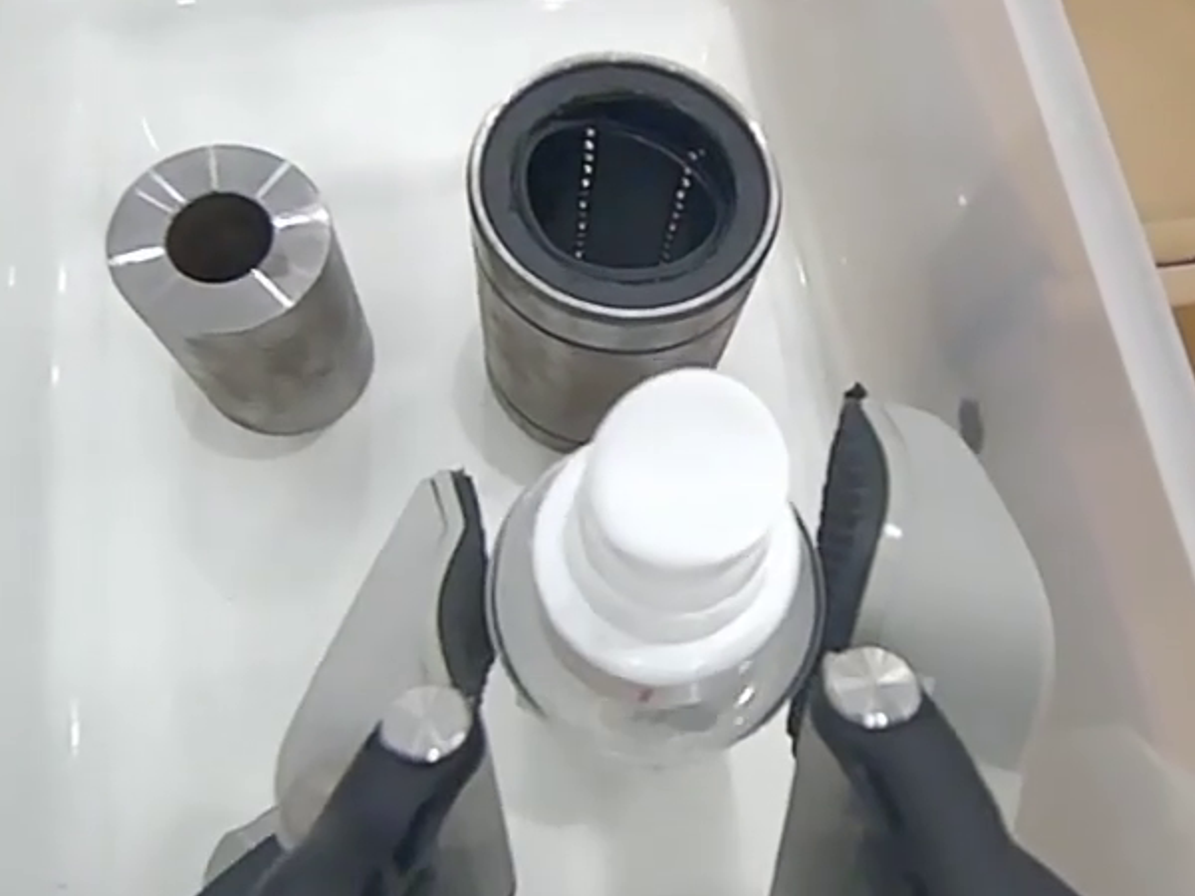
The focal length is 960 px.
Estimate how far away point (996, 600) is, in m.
0.101
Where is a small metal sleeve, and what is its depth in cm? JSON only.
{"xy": [238, 285], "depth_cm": 16.2}
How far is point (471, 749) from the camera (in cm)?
8.6
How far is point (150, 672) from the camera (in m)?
0.192
